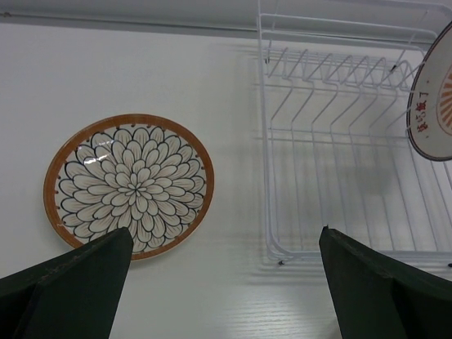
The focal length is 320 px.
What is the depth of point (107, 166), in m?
0.43
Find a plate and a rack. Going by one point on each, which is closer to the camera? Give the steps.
Plate: pixel (136, 171), depth: about 43.0 cm
Rack: pixel (343, 167), depth: about 47.8 cm
Compare the depths: 43.0 < 47.8
Closer to the camera: plate
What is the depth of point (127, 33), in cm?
56.1
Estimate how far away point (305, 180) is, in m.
0.46
